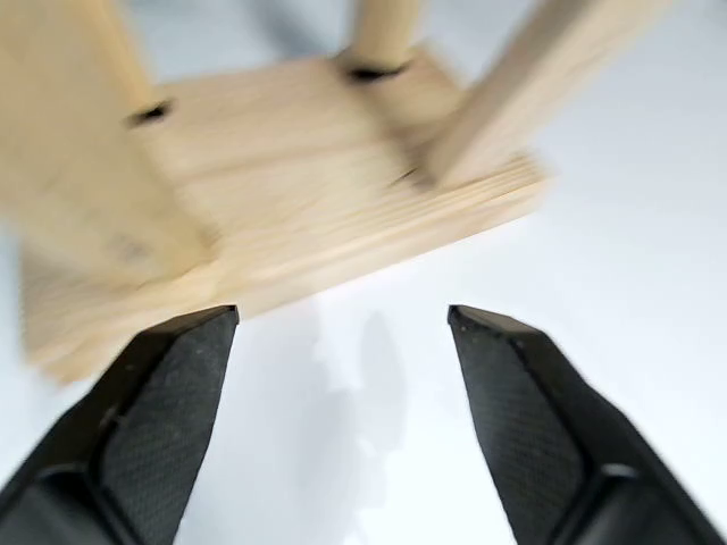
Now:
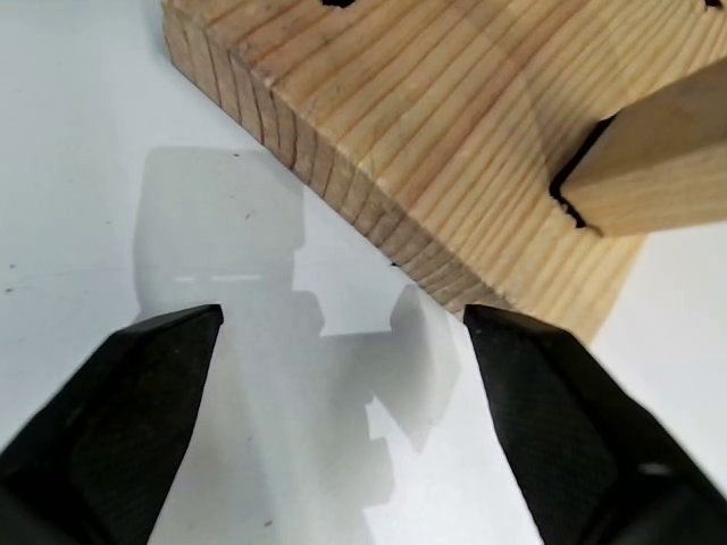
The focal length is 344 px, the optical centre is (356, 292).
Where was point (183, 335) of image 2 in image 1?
on the gripper
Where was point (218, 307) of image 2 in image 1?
on the gripper
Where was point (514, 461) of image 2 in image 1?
on the gripper
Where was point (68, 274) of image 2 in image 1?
out of view
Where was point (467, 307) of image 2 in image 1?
on the gripper
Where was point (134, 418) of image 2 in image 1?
on the gripper
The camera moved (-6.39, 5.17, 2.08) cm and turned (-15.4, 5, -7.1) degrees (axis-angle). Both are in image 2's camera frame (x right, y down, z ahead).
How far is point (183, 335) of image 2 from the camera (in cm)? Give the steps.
In image 1: it moves with the camera, so can't triangulate
Depth ≈ 7.9 cm
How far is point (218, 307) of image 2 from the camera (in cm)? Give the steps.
In image 1: it moves with the camera, so can't triangulate
Depth ≈ 9.4 cm
